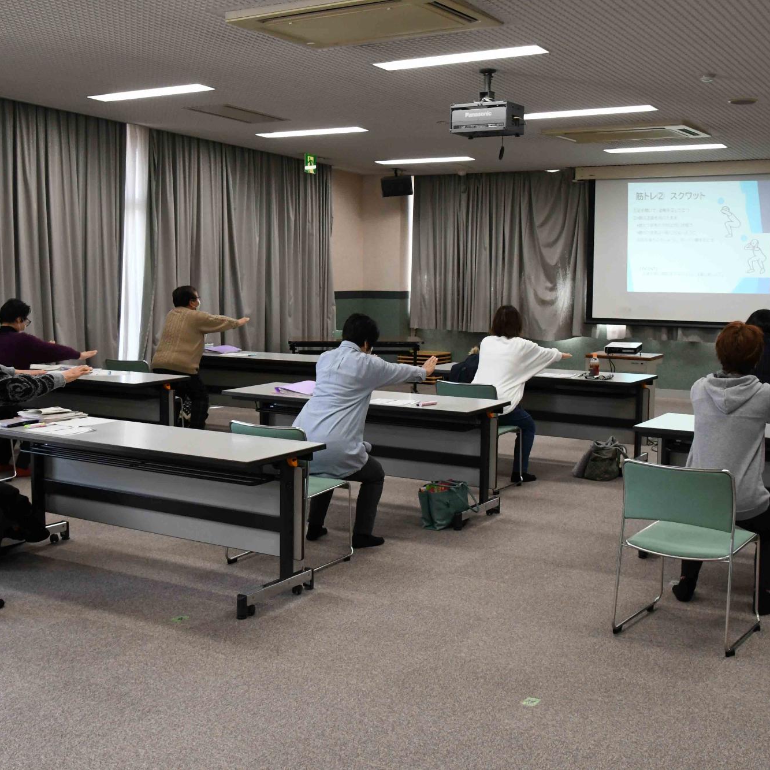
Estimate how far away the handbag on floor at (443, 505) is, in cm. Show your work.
Edge pixels: (419, 505), (469, 505)
Real size ~ 28.0 cm
Apparent size = 469 - 419 = 50 px
Focal length ~ 930 px
Depth = focal length * real size / apparent size = 930 * 28.0 / 50 = 520.8 cm
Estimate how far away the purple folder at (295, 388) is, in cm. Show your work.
Edge pixels: (276, 386), (313, 392)
Real size ~ 23.8 cm
Apparent size = sqrt((313 - 276)**2 + (392 - 386)**2) = 37 px
Depth = focal length * real size / apparent size = 930 * 23.8 / 37 = 598.2 cm
